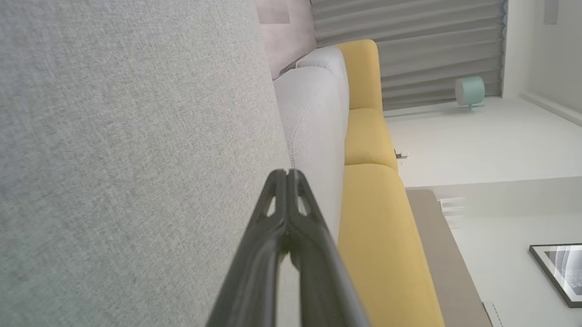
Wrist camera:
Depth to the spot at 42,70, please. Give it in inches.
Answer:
Around 4.4 inches
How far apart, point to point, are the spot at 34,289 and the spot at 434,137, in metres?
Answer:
Around 2.952 metres
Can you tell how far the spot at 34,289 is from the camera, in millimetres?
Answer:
Around 105 millimetres
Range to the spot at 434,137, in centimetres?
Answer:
Around 267.9 centimetres
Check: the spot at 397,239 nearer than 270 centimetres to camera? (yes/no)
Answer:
Yes
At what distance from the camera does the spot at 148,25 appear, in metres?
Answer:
Around 0.169 metres
